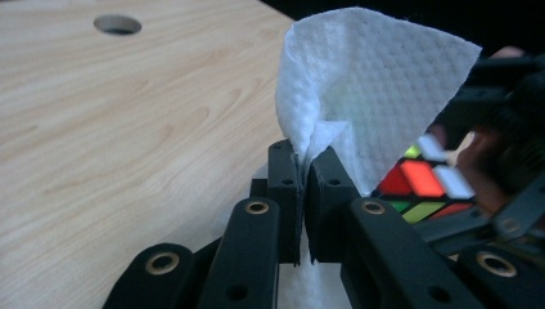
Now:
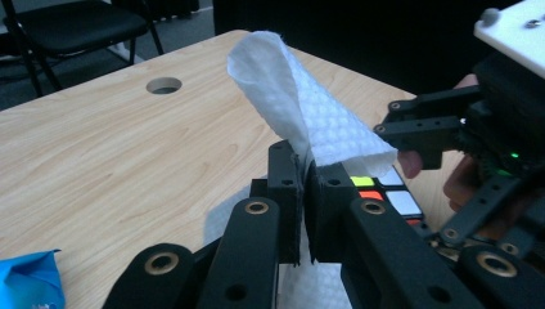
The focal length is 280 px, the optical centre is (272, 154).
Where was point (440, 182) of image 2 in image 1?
hidden
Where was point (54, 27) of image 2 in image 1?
out of view
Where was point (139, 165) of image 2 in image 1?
[78, 119]
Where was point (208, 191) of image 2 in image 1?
[171, 160]
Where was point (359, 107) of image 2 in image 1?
hidden
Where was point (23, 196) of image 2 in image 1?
out of view
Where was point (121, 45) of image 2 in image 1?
out of view
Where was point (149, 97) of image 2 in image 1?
[97, 35]
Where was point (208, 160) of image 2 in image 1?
[172, 123]
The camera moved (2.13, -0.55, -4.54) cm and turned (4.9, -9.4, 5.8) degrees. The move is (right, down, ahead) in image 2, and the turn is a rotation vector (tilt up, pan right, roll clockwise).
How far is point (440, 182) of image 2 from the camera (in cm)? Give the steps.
Same point in image 1: hidden, so can't triangulate
Estimated depth ≈ 30.0 cm
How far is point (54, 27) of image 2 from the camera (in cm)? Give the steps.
Same point in image 1: out of view, so can't triangulate
Estimated depth ≈ 93.0 cm
